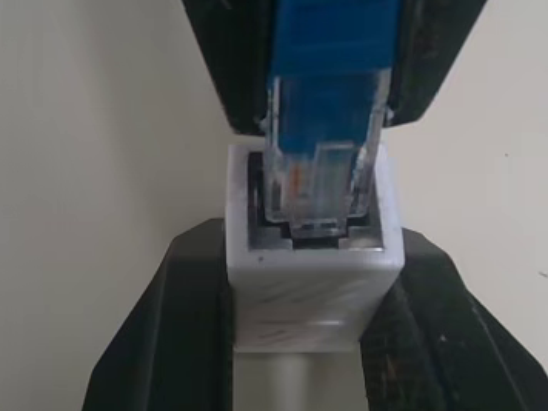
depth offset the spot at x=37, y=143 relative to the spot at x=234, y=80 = 47 mm
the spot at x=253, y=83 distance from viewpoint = 60 mm
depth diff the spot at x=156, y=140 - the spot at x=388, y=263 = 36 mm
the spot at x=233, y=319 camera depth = 79 mm
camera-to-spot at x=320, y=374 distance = 96 mm
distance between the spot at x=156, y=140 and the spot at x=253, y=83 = 51 mm
